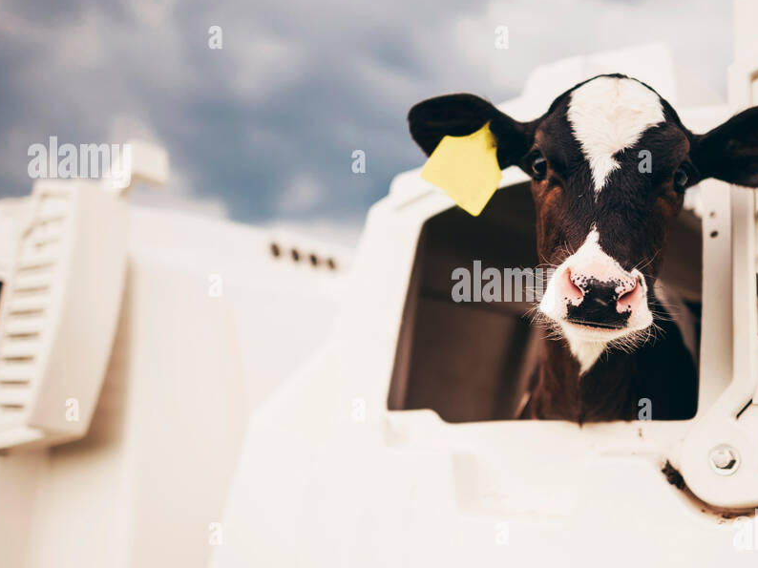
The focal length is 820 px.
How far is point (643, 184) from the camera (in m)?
0.683
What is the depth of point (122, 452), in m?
0.937
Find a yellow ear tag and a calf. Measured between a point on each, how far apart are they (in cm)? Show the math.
Yellow ear tag: at (466, 168), depth ≈ 74.4 cm
Calf: at (618, 226), depth ≈ 65.7 cm
Difference across the image ≈ 14.1 cm
Depth difference = 74.4 - 65.7 = 8.7 cm
Distance = √(difference across the image² + depth difference²) = √(14.1² + 8.7²) = 16.6 cm
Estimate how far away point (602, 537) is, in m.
0.607
